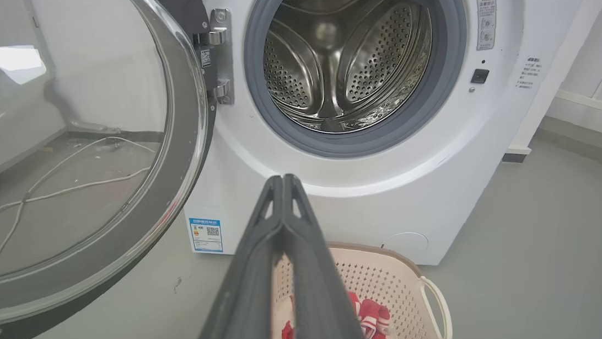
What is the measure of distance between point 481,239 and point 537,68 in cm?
57.3

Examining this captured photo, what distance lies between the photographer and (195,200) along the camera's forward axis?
55.6 centimetres

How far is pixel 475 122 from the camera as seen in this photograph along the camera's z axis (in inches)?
18.85

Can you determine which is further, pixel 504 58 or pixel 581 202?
pixel 581 202

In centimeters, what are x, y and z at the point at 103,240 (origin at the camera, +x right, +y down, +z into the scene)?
(-22.5, 8.2, 29.7)

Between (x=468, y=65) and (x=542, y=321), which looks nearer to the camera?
(x=468, y=65)

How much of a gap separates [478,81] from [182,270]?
2.366 ft

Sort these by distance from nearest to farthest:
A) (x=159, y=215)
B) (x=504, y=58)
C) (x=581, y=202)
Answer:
(x=159, y=215) → (x=504, y=58) → (x=581, y=202)

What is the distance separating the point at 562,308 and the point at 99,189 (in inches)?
38.40

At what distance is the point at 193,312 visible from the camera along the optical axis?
1.845 feet

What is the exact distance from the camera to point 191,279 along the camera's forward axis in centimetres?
62.5

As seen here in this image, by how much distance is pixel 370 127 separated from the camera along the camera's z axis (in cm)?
52.8

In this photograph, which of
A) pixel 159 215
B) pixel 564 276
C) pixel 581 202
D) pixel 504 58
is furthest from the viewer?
pixel 581 202

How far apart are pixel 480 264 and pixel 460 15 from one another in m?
0.649

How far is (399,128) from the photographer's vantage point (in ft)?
1.624

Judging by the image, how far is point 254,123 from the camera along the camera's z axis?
0.485 m

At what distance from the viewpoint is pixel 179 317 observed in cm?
55.1

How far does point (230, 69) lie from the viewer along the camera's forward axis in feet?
1.411

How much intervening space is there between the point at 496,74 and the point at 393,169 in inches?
8.84

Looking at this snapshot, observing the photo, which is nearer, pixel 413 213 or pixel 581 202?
pixel 413 213

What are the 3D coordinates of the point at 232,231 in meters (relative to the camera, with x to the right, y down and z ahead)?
(-0.156, 0.140, 0.608)

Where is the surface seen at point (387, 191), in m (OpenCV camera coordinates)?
(0.169, 0.043, 0.545)

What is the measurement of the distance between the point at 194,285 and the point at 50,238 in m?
0.404
